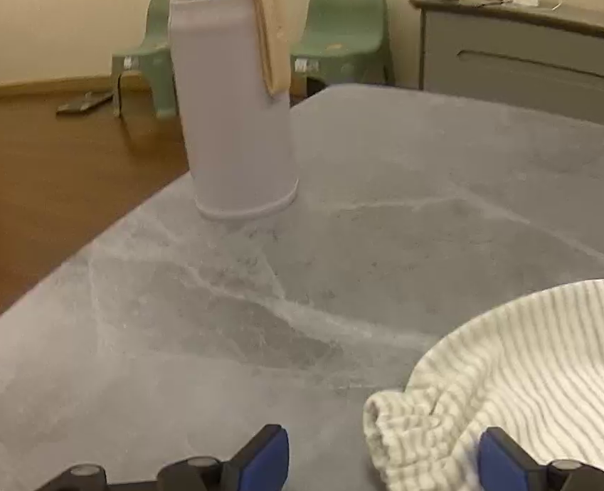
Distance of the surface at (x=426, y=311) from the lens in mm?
230 millimetres
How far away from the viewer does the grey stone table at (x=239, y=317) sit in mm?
239 millimetres
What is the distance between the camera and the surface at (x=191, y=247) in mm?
293 millimetres
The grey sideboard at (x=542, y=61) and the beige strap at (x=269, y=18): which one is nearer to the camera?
the beige strap
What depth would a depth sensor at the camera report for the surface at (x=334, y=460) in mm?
169 millimetres
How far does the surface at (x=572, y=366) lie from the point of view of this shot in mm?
170 millimetres
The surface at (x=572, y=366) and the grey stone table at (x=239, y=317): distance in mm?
144 millimetres
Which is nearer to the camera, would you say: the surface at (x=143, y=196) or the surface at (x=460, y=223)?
the surface at (x=460, y=223)
